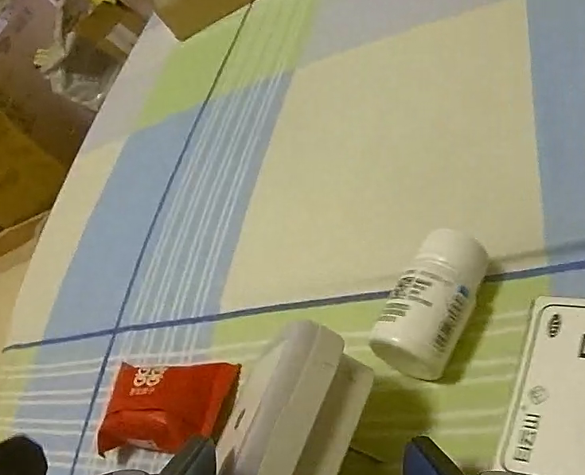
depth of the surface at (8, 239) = 117.1 cm.
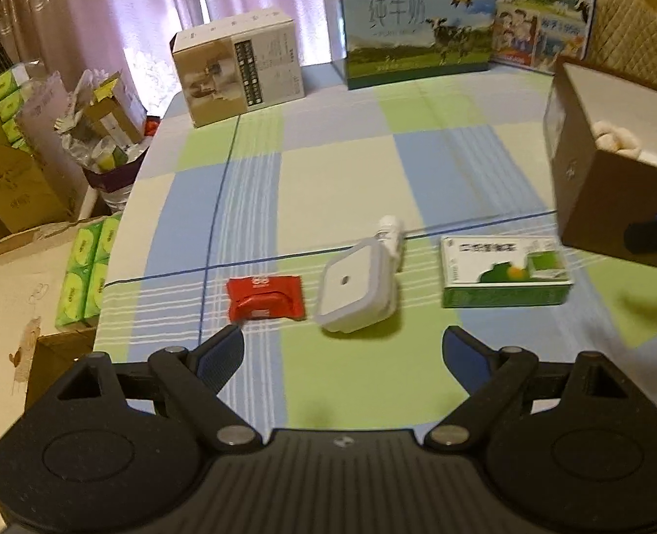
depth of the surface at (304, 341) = 29.1 cm.
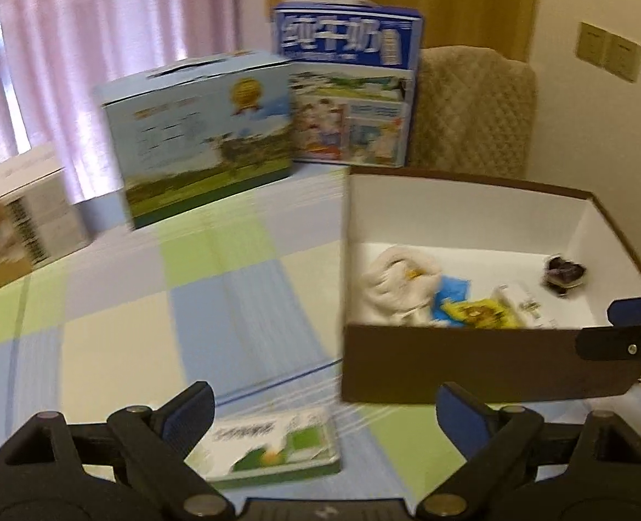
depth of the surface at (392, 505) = 5.8 cm.
